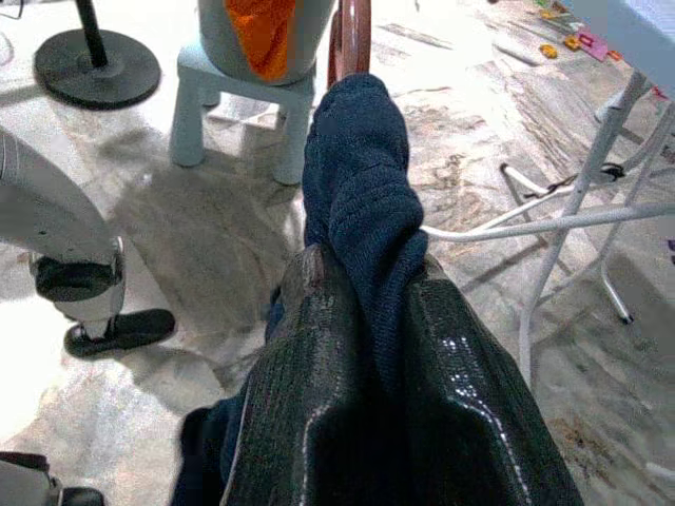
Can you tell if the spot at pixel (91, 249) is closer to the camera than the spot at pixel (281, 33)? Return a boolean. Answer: True
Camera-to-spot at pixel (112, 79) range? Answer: About 1.108 meters.
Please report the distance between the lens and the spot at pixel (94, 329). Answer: About 0.745 meters.
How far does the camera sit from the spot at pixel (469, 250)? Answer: About 1.191 meters.
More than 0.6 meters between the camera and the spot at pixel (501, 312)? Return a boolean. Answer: True
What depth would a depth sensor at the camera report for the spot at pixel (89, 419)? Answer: About 0.759 meters.
